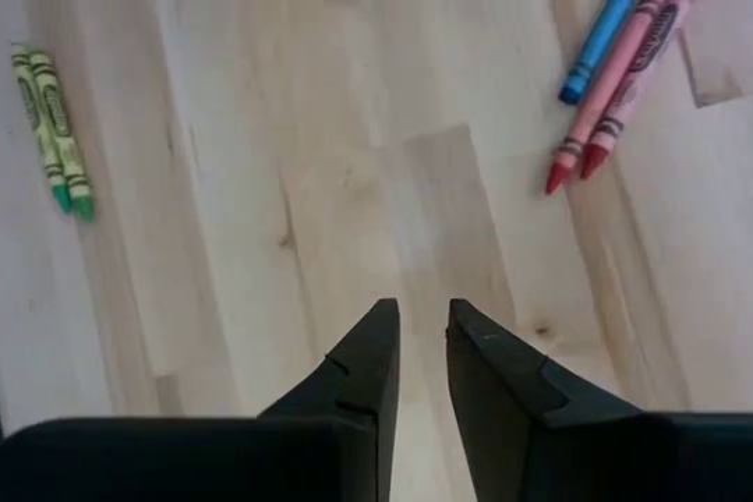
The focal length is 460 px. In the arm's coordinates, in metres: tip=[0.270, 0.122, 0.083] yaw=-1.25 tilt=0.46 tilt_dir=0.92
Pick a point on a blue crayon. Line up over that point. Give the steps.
Blue crayon: at (583, 71)
Where the gripper would land: (466, 294)
Error right in the picture: about 0.047 m
Error up in the picture: about 0.090 m
Picture right, in the arm's axes = (cos(yaw), sin(yaw)) = (cos(-1.25), sin(-1.25)) = (0.315, -0.949)
Picture up, in the arm's axes = (-sin(yaw), cos(yaw)) = (0.949, 0.315)
Move = error right * picture right + error up * picture up = 0.047 * (0.315, -0.949) + 0.090 * (0.949, 0.315) = (0.100, -0.016) m
New position = tip + move = (0.270, 0.122) + (0.100, -0.016) = (0.370, 0.106) m
Distance to move = sqrt(0.100^2 + (-0.016)^2) = 0.101 m
Lined up already (within 0.02 m)? 0.101 >= 0.02, so no
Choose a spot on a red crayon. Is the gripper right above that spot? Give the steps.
Red crayon: at (671, 20)
Where the gripper would land: (466, 294)
Error right in the picture: about 0.078 m
Error up in the picture: about 0.108 m
Picture right, in the arm's axes = (cos(yaw), sin(yaw)) = (cos(-1.25), sin(-1.25)) = (0.315, -0.949)
Picture up, in the arm's axes = (-sin(yaw), cos(yaw)) = (0.949, 0.315)
Move = error right * picture right + error up * picture up = 0.078 * (0.315, -0.949) + 0.108 * (0.949, 0.315) = (0.127, -0.040) m
New position = tip + move = (0.270, 0.122) + (0.127, -0.040) = (0.397, 0.082) m
Distance to move = sqrt(0.127^2 + (-0.040)^2) = 0.133 m
Lined up (within 0.02 m)? 0.133 >= 0.02, so no
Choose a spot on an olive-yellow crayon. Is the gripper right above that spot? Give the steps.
Olive-yellow crayon: at (42, 63)
Where the gripper would land: (466, 294)
Error right in the picture: about -0.211 m
Error up in the picture: about 0.112 m
Picture right, in the arm's axes = (cos(yaw), sin(yaw)) = (cos(-1.25), sin(-1.25)) = (0.315, -0.949)
Picture up, in the arm's axes = (-sin(yaw), cos(yaw)) = (0.949, 0.315)
Move = error right * picture right + error up * picture up = -0.211 * (0.315, -0.949) + 0.112 * (0.949, 0.315) = (0.040, 0.236) m
New position = tip + move = (0.270, 0.122) + (0.040, 0.236) = (0.310, 0.358) m
Distance to move = sqrt(0.040^2 + 0.236^2) = 0.239 m
Lined up (within 0.02 m)? 0.239 >= 0.02, so no
